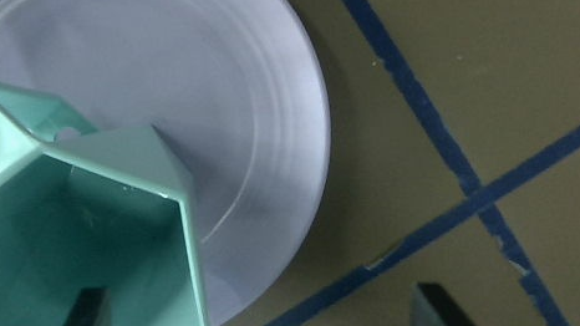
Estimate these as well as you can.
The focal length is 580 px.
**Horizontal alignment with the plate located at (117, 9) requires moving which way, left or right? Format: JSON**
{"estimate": "left"}

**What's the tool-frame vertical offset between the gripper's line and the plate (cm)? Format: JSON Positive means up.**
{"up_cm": 8.8}

